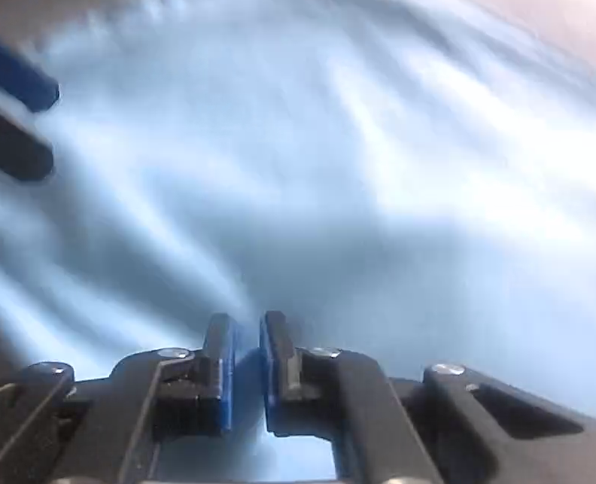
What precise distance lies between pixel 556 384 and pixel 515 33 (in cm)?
23.1

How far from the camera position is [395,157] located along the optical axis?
228 millimetres

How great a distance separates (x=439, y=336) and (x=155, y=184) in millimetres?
121

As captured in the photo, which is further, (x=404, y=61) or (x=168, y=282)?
(x=404, y=61)

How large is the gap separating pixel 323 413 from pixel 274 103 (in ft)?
0.60

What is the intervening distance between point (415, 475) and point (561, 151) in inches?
8.29

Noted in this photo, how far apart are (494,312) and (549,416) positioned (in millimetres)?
105

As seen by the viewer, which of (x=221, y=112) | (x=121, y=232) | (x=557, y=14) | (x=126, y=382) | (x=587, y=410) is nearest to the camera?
(x=126, y=382)

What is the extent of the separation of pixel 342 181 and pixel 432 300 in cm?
6.3

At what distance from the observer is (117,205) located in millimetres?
205

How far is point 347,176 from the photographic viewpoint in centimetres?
22.0

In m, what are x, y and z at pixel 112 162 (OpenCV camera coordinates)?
(-0.077, -0.033, 0.223)

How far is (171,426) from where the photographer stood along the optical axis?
9.3cm

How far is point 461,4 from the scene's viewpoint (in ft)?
1.07

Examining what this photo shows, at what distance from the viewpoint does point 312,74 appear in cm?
26.7

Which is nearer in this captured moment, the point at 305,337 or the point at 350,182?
the point at 305,337

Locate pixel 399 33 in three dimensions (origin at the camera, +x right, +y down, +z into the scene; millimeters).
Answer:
(57, -113, 291)

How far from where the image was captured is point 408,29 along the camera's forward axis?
29.6 centimetres

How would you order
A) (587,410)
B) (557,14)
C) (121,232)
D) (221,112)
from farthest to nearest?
(557,14) → (221,112) → (121,232) → (587,410)

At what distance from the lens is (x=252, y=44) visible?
0.29 m

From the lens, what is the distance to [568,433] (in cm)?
7.2

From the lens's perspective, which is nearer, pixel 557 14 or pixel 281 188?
pixel 281 188

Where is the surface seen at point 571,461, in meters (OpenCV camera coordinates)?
(0.036, 0.029, 0.063)
